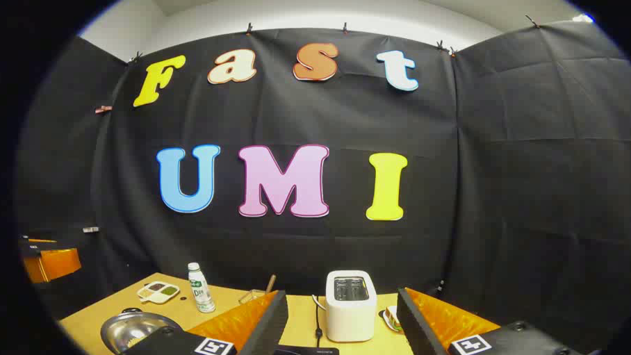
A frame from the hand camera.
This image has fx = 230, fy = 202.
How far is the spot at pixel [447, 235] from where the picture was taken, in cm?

Around 87.7 centimetres.

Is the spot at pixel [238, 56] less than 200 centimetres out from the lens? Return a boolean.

True

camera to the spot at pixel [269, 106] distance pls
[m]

I'd say 0.916 metres.

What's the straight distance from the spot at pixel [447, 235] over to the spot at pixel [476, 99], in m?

Close to 0.769 metres.

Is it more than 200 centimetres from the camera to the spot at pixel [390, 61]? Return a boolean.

False

